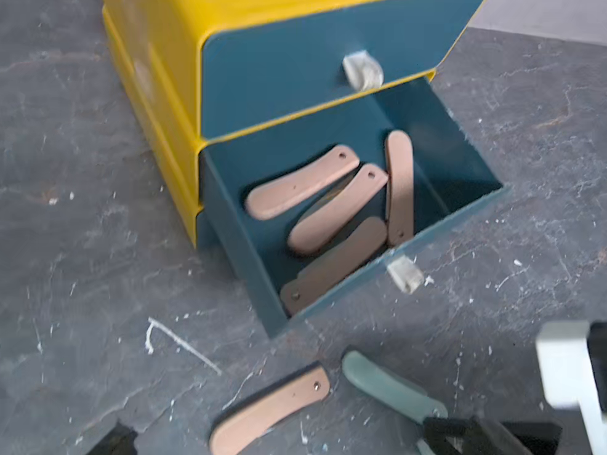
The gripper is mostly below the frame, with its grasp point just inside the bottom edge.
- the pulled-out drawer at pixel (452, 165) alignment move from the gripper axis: right by 0.114 m; down by 0.021 m
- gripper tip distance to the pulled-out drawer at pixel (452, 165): 0.266 m
